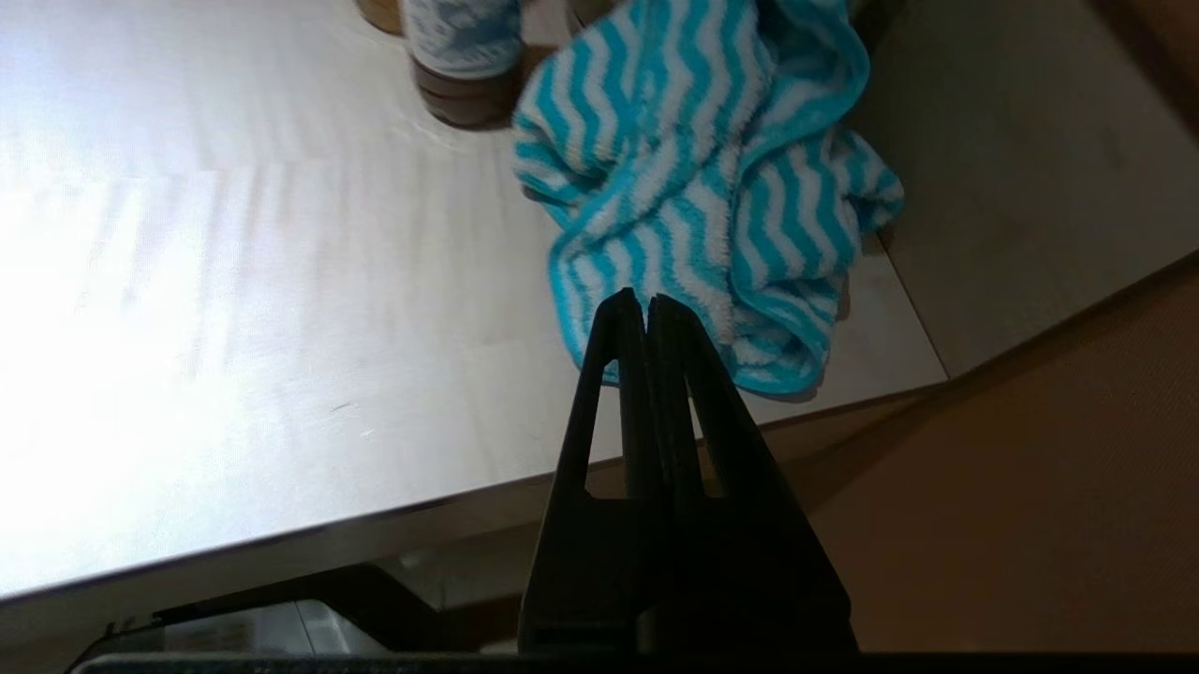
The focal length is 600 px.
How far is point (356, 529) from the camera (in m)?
0.279
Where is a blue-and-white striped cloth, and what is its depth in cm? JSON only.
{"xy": [705, 181], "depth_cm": 26.7}
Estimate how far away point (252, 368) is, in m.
0.293
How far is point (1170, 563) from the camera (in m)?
0.263
